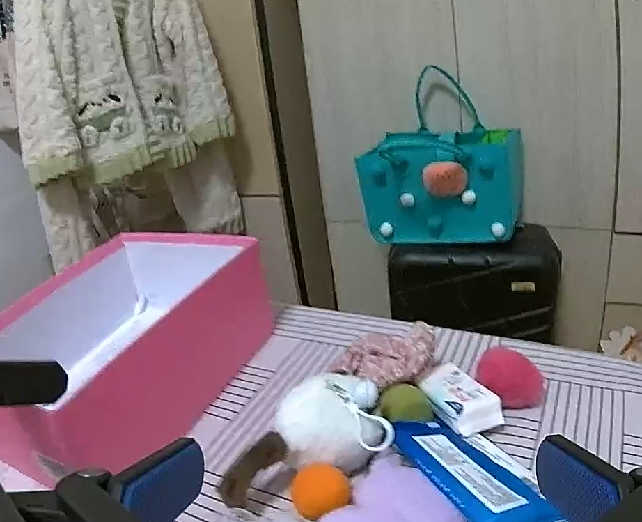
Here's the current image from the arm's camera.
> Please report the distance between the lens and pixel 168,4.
115.8 cm
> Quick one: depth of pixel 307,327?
56.6 cm
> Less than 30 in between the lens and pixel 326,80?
no
